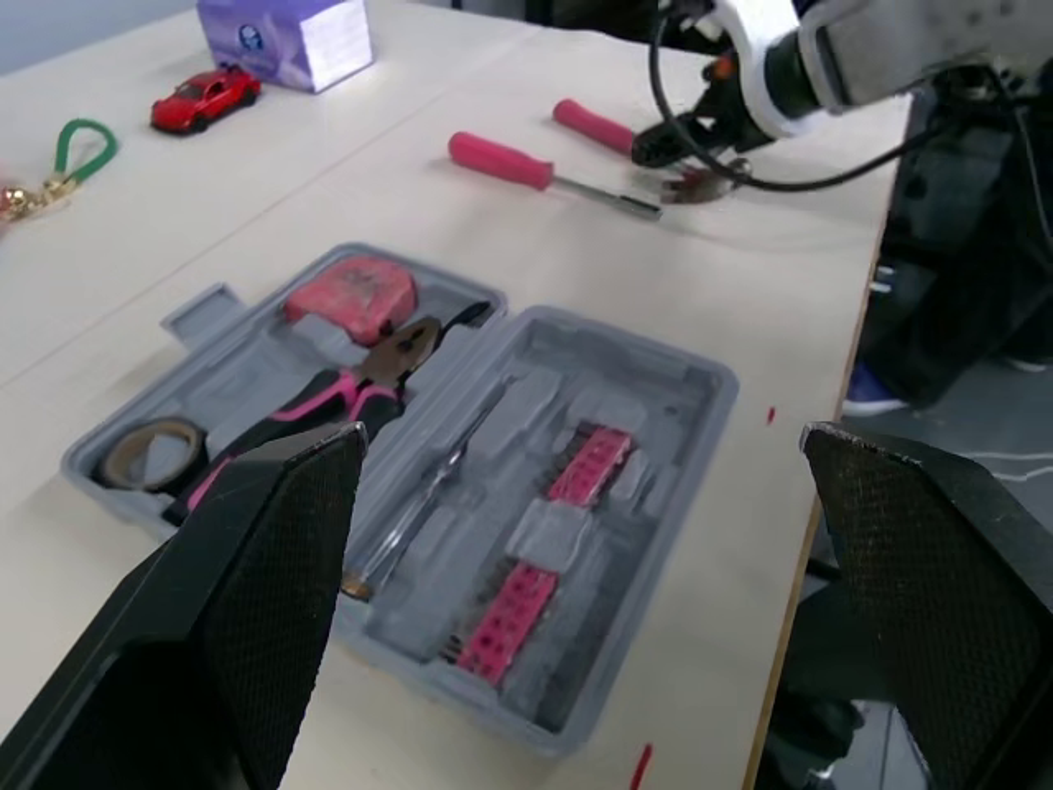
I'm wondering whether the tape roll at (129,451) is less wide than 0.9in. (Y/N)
N
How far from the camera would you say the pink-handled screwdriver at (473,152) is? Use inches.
around 18.9in
